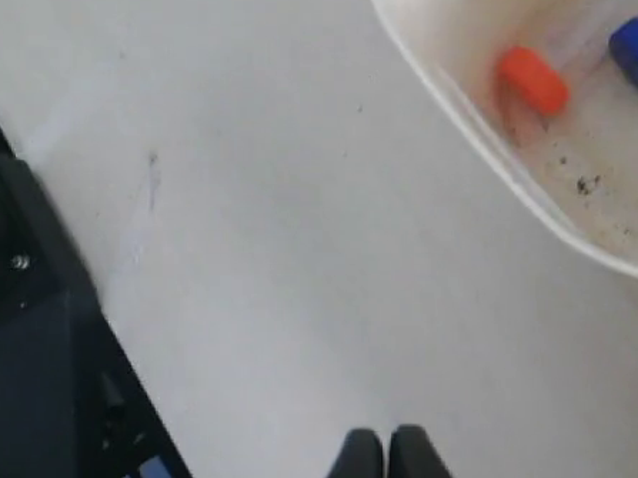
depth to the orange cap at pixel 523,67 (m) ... 0.316
